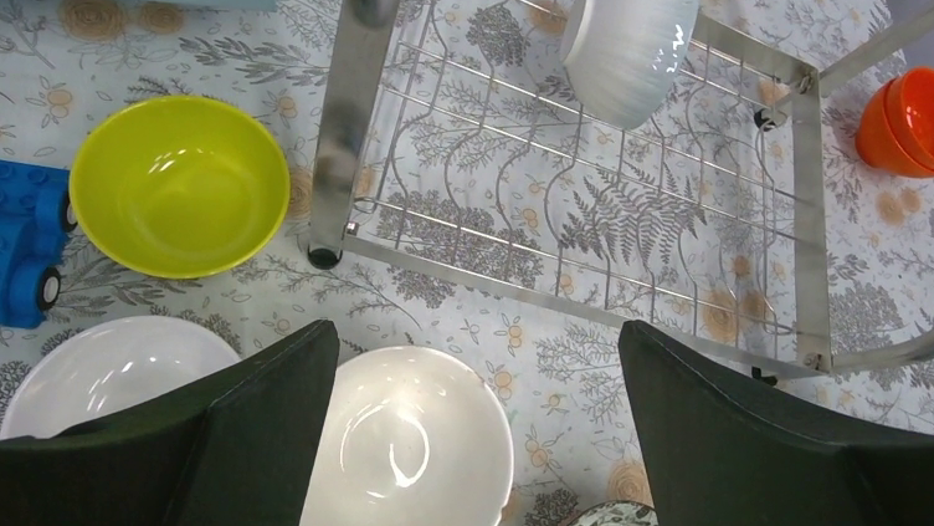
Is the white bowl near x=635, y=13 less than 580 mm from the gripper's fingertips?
Yes

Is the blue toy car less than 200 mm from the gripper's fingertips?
No

